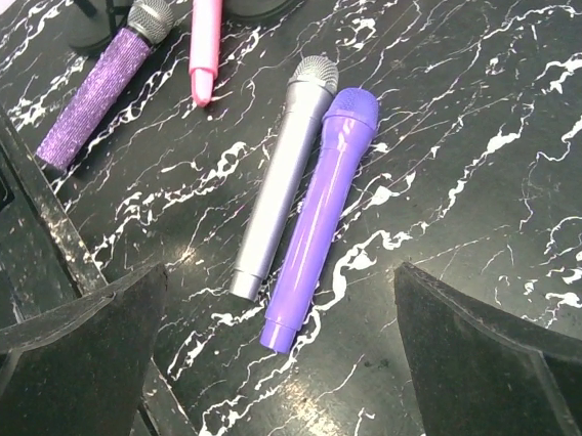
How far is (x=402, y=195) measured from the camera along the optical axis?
1.157ft

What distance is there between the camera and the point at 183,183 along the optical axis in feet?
1.387

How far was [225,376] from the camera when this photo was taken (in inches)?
13.43

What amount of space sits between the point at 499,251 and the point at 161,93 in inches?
15.71

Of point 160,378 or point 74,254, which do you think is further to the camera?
point 74,254

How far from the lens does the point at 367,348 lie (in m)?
0.318

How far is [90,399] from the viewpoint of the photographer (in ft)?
0.300

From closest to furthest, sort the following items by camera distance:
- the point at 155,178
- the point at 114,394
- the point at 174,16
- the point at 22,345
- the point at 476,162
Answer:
the point at 22,345 < the point at 114,394 < the point at 476,162 < the point at 155,178 < the point at 174,16

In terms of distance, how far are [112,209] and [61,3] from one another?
0.395 metres

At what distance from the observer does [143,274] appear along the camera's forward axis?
0.128 meters

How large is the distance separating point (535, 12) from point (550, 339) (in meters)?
0.410

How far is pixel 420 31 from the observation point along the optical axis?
0.407 metres

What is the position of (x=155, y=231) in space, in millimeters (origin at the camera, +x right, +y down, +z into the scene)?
(-141, 14, 413)

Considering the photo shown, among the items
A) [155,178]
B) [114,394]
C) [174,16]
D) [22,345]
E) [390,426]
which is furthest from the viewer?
[174,16]

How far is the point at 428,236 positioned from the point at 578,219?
11.0 cm

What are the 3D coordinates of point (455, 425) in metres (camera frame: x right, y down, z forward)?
(0.040, 0.050, 0.097)

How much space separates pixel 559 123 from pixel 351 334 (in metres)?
0.247

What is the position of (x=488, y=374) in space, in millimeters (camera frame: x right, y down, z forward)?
(40, 32, 81)

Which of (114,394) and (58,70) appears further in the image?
(58,70)

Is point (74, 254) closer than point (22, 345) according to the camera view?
No

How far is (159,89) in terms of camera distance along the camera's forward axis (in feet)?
1.581

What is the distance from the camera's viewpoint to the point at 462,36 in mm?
391

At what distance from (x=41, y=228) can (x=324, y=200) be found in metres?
0.350
